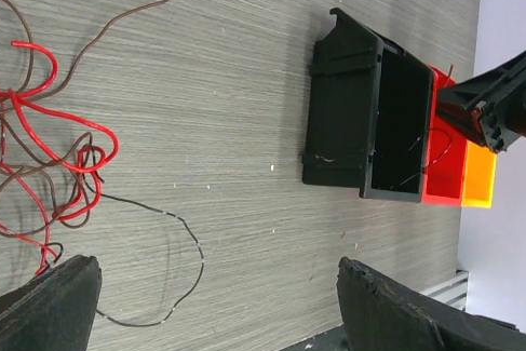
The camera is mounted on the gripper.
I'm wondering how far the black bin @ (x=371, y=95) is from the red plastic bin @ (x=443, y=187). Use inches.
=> 9.5 in
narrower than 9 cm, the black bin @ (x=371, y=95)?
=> no
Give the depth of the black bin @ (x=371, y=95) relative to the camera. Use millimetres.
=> 372 mm
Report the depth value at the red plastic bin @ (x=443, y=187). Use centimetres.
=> 54.5 cm
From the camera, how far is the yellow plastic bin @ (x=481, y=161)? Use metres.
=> 0.601 m
